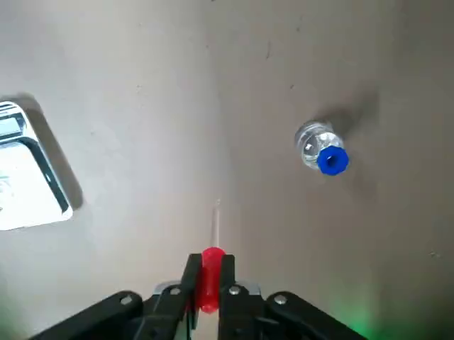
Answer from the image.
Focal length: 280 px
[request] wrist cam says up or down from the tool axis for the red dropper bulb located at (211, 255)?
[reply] Up
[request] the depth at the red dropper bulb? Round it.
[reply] About 15 cm
